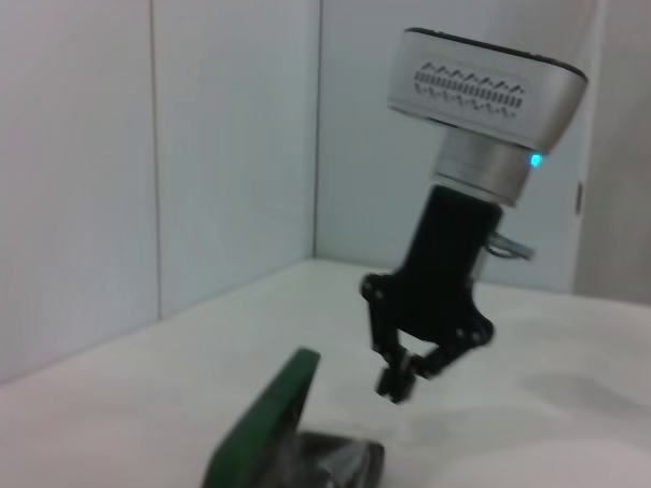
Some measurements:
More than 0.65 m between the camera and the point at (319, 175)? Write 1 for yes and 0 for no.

1

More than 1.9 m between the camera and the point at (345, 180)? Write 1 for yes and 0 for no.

0

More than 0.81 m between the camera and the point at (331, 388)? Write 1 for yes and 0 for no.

0

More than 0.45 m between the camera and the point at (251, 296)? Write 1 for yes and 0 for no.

1

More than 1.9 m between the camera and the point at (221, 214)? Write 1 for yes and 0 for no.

0

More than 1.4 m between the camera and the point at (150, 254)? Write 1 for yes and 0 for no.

0

